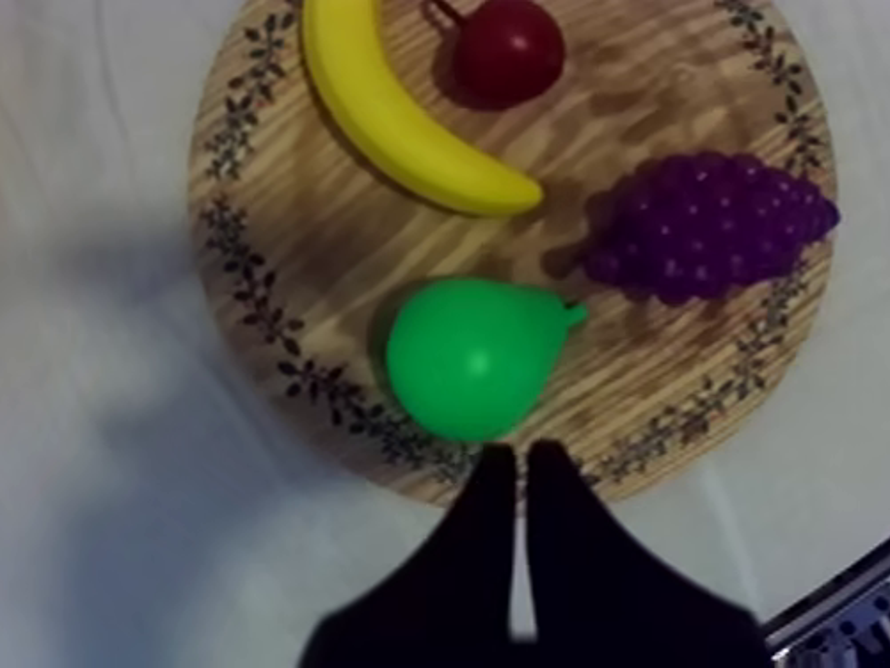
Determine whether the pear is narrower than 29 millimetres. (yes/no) no
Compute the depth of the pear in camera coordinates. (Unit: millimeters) about 280 millimetres
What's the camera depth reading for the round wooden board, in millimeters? about 340 millimetres
